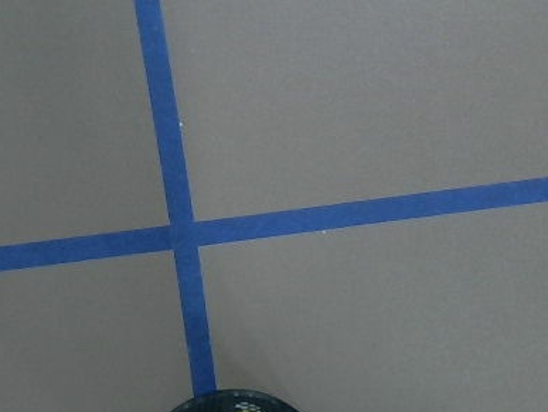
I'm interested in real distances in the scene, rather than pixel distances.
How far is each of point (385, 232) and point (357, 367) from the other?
5.7 cm

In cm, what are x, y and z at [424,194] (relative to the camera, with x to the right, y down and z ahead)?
(6.1, -0.5, 26.9)

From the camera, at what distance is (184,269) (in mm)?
265

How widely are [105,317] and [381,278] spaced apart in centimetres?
11.4

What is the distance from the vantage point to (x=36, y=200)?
261mm

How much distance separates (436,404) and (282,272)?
0.086 m

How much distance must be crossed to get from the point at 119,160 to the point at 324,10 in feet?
0.332

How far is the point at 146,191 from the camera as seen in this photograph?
0.263 m

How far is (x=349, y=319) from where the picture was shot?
0.269 meters

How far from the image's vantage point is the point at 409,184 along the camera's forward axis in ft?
0.881

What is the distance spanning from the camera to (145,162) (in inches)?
10.34

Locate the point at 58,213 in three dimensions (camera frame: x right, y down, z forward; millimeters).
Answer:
(-86, 3, 261)

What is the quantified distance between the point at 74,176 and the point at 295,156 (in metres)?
0.089

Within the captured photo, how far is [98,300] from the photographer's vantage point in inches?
10.35

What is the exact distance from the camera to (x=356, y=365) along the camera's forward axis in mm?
269

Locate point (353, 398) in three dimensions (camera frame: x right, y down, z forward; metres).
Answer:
(0.033, 0.081, 0.270)

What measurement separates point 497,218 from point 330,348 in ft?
0.287

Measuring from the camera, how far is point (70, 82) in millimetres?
260
